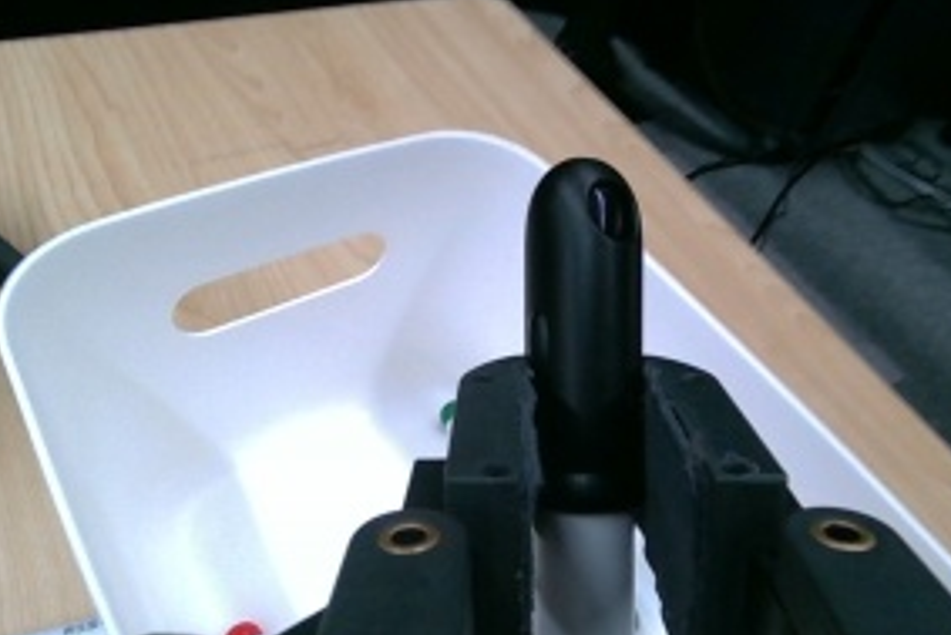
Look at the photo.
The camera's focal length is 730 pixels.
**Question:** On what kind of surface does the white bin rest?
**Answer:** A light wood-grain tabletop.

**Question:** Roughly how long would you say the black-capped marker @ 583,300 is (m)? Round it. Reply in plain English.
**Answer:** Around 0.05m, longest side.

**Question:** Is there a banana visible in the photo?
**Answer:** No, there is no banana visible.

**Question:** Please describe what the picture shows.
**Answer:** A dark gripper holds an upright object with a black, rounded top and a pale lower part above a white bin with a handle opening, which rests on a wooden surface.

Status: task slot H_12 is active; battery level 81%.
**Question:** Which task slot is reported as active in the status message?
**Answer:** H_12

